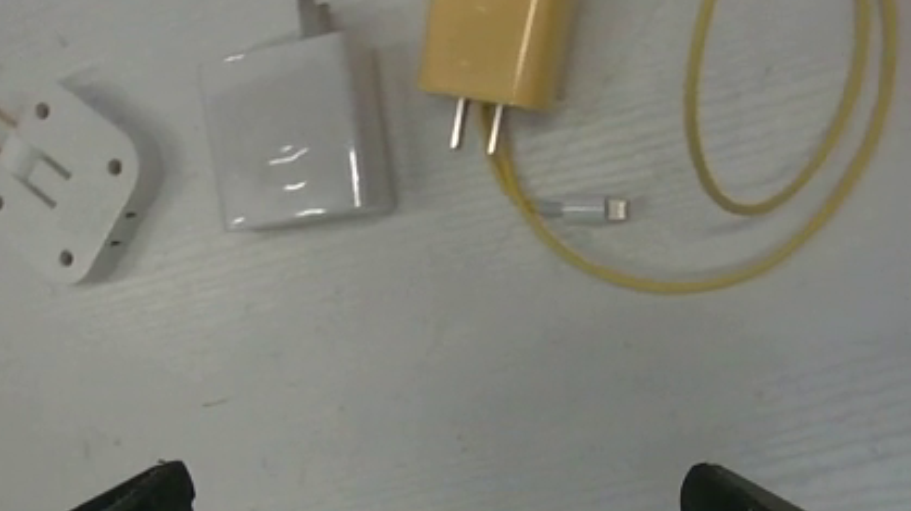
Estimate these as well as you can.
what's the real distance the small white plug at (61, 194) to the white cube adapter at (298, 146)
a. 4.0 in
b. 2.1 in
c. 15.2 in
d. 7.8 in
a
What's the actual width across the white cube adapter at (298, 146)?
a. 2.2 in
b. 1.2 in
a
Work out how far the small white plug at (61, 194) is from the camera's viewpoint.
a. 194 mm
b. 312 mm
b
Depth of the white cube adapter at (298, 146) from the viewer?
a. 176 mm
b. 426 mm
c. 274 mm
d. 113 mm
c
